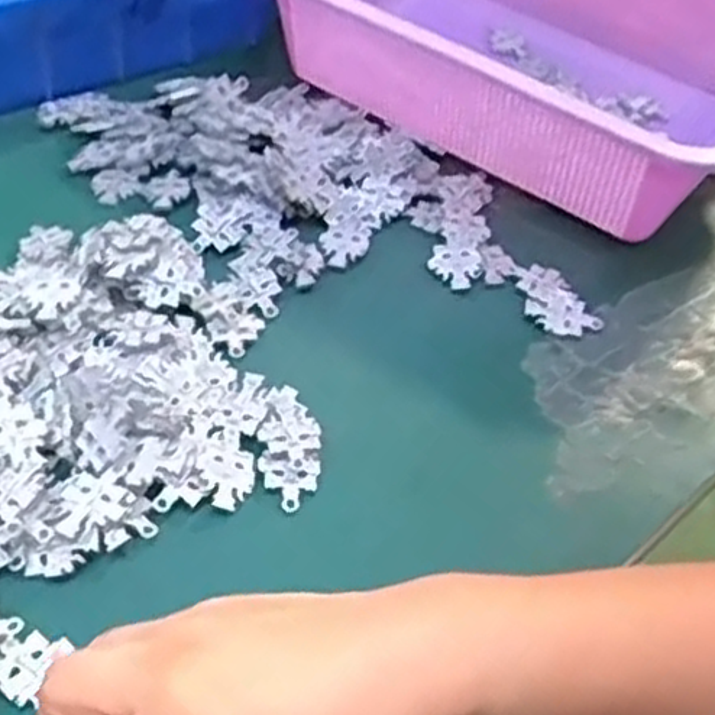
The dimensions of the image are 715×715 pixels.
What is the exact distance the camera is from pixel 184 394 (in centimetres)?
42.8

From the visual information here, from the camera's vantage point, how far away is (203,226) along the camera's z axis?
0.512 metres

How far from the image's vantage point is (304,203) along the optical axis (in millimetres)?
526

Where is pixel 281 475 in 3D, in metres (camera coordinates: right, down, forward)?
(-0.032, 0.050, 0.411)

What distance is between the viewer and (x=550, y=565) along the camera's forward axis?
41.8cm

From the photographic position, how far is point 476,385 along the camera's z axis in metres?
0.467

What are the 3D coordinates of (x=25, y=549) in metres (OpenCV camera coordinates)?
(-0.126, 0.073, 0.364)

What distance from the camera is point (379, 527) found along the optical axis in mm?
411

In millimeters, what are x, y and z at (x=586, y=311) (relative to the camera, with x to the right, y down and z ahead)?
(114, -22, 511)

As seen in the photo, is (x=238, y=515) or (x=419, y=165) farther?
(x=419, y=165)

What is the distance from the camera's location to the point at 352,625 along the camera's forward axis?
0.959 ft

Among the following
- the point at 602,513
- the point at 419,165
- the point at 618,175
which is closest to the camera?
the point at 602,513

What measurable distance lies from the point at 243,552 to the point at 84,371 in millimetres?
107

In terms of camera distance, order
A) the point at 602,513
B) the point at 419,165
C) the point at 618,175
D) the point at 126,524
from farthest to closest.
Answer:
the point at 419,165 > the point at 618,175 > the point at 602,513 > the point at 126,524

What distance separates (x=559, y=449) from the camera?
45.0 centimetres

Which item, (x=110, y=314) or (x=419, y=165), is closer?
(x=110, y=314)

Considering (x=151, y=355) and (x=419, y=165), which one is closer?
(x=151, y=355)

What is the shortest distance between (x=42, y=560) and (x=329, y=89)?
36.2cm

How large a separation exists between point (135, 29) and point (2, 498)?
1.068 ft

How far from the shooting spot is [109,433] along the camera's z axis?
1.291 ft

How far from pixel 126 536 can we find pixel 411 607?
0.423ft

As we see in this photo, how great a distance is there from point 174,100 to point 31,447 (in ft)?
0.862

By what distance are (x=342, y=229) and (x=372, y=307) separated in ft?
0.178
